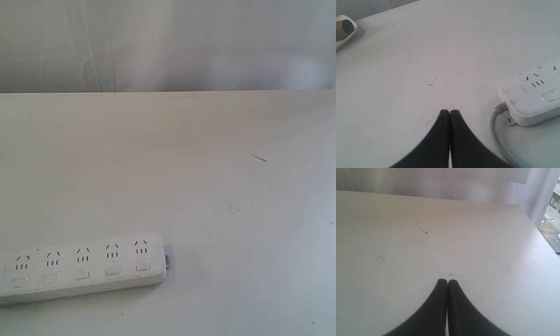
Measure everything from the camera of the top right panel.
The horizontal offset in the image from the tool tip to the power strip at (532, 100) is 3.8 inches to the right.
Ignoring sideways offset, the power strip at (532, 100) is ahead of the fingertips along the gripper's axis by 3.1 inches.
